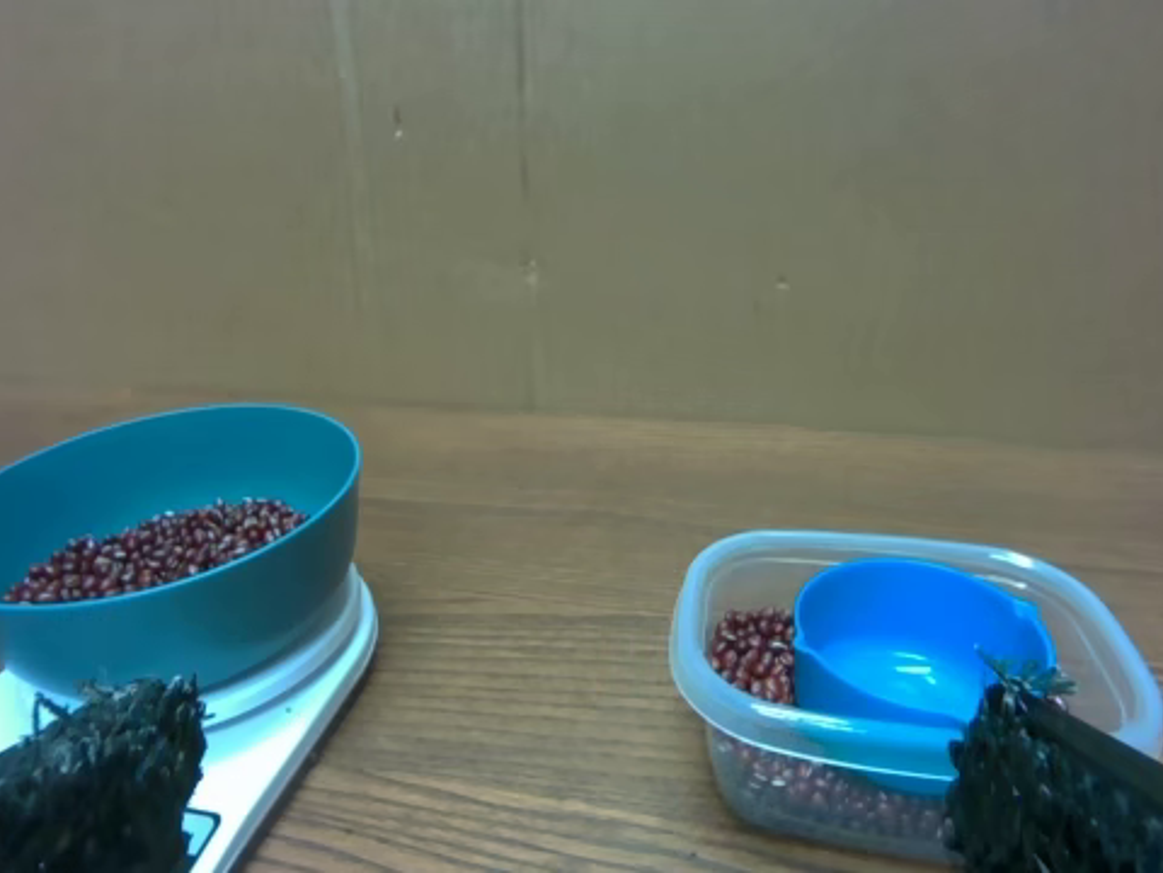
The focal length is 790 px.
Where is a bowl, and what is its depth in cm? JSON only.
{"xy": [204, 626], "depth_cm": 28.2}
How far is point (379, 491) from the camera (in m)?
0.538
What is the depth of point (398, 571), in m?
0.449
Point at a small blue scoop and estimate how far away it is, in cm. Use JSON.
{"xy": [900, 619], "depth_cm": 31.4}
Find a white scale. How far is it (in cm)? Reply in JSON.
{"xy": [275, 706], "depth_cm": 32.1}
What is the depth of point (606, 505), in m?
0.514
